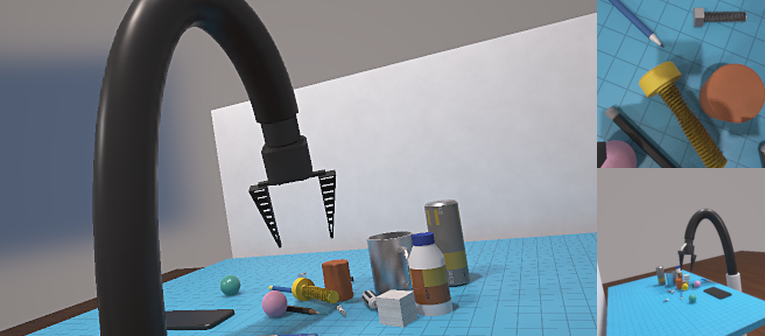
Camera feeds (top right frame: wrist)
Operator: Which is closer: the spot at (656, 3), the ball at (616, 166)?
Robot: ball at (616, 166)
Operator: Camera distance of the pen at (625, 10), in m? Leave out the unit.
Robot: 0.217
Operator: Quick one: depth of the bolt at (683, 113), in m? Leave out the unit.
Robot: 0.186
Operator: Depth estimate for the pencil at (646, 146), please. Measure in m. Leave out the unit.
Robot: 0.199
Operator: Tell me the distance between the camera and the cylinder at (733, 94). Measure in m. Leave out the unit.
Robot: 0.155
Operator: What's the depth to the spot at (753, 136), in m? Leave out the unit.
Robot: 0.210
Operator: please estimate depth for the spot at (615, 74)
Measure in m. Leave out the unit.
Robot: 0.217
